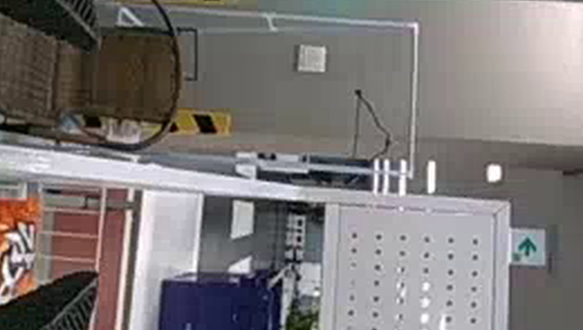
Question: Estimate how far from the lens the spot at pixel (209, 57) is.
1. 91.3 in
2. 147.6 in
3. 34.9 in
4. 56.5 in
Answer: 1

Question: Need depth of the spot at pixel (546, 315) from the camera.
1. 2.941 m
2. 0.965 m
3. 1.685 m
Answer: 1

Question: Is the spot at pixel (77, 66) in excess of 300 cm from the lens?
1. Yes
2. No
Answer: 2

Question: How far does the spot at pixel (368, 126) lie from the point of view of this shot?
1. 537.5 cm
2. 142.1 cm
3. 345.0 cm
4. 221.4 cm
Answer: 4

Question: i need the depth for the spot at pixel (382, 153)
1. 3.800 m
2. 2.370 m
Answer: 2

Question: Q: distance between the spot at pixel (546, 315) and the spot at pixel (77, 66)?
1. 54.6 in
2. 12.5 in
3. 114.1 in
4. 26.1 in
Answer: 3

